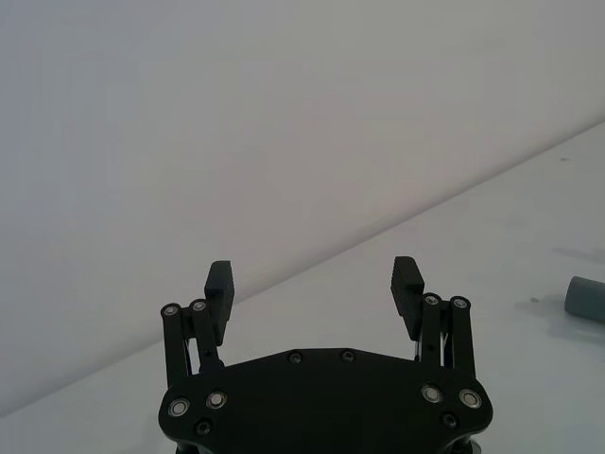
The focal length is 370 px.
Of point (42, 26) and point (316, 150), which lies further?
point (316, 150)

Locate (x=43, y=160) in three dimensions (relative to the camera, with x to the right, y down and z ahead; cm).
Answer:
(-19.1, -5.0, 27.2)

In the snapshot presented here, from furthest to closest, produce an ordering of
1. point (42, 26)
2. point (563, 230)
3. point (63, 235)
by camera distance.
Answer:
point (563, 230) → point (63, 235) → point (42, 26)

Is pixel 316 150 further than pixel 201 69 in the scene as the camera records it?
Yes

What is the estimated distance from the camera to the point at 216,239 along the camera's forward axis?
367 millimetres

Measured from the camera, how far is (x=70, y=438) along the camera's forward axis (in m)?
0.287

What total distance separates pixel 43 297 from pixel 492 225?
1.390ft

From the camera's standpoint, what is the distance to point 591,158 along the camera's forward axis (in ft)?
1.573

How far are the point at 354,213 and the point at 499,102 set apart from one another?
0.262m

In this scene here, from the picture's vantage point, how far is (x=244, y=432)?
0.091 meters

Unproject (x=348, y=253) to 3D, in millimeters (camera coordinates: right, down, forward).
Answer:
(49, 27, 392)

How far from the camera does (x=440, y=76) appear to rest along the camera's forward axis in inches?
17.06

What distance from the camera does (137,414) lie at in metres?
0.296

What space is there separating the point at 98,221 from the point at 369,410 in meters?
0.288

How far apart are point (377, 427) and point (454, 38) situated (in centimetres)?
45.1

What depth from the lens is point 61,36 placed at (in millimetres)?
252

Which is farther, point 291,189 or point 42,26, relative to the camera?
point 291,189

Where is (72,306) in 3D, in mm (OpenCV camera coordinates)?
(-201, 69, 324)

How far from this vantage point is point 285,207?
391 millimetres

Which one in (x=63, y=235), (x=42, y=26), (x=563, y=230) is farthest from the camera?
(x=563, y=230)

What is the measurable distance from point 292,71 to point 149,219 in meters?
0.186

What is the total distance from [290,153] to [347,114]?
74mm

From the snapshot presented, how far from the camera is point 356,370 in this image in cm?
10.6
